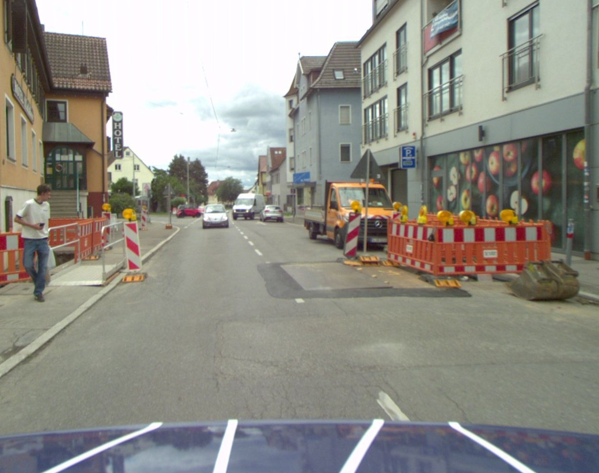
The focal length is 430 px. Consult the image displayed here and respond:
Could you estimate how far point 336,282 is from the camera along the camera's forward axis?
9034mm

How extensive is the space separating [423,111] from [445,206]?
4173 mm

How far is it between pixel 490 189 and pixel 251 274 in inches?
354

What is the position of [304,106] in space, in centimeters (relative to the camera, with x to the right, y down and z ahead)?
(14, -1224, 4017)

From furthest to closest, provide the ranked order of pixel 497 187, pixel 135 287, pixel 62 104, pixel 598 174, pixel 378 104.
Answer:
pixel 378 104 > pixel 62 104 > pixel 497 187 > pixel 598 174 > pixel 135 287

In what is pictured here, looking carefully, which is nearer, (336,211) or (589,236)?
(589,236)

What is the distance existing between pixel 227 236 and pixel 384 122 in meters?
10.4

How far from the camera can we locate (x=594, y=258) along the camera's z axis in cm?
1099

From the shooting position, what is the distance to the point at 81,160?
19.3 metres

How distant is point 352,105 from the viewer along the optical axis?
115 feet

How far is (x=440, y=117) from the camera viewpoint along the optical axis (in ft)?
57.1

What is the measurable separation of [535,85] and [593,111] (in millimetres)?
2191

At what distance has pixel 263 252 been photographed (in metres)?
14.5

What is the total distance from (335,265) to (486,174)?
6759 mm

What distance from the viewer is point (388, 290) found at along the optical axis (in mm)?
8346

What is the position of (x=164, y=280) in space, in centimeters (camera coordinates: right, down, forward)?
(-316, 99, 961)

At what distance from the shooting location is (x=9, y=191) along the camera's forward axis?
9708 millimetres

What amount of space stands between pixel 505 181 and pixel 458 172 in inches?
106

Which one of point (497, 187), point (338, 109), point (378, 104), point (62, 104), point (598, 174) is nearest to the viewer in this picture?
point (598, 174)

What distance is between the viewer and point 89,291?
7.75 m

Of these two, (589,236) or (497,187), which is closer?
(589,236)

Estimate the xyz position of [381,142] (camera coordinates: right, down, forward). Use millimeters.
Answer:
(4231, -5161, 23996)
